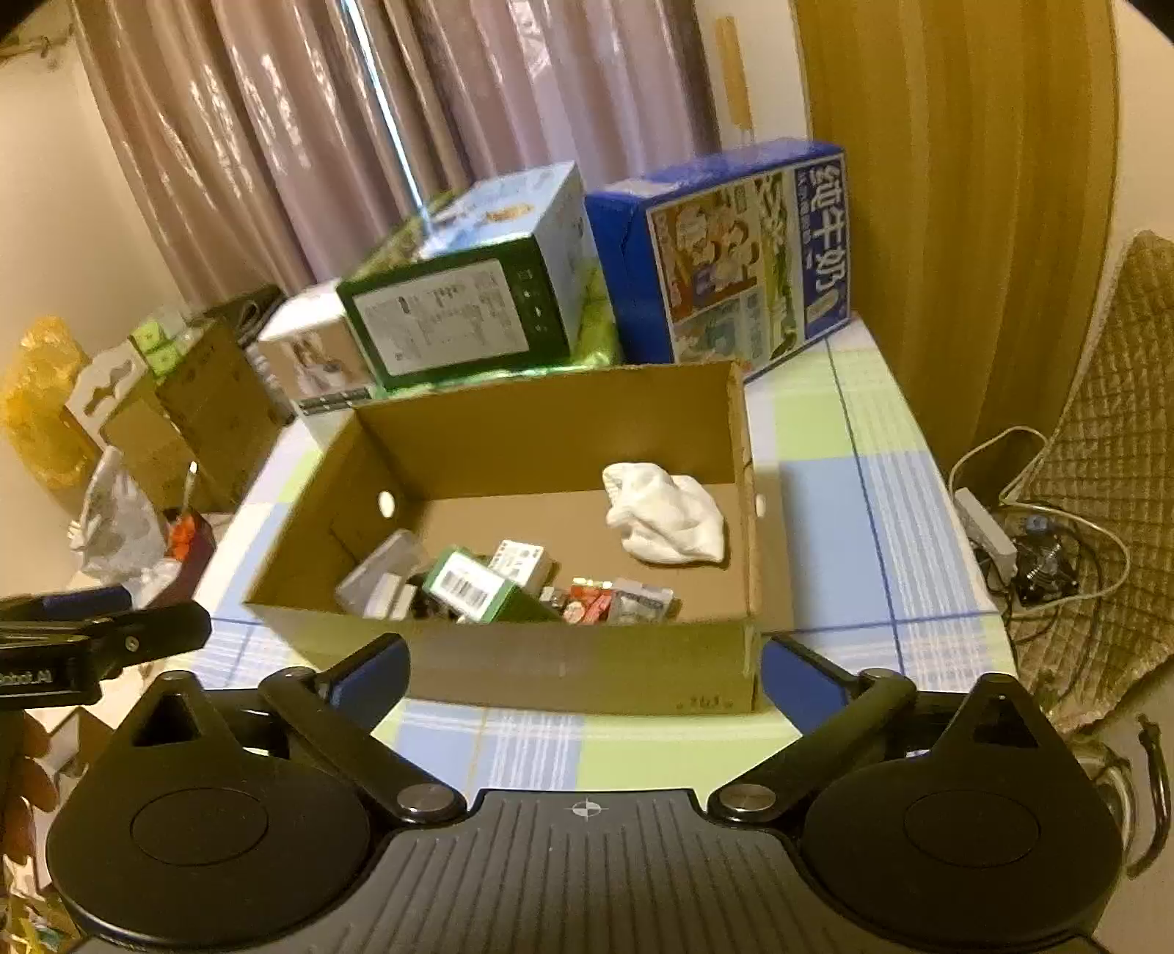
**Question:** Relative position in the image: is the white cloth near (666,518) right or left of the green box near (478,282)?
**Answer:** right

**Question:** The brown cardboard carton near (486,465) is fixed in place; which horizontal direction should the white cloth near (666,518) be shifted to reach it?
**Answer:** left

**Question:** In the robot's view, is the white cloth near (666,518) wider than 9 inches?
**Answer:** nope

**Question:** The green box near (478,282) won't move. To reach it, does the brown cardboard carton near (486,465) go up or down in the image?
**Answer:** up

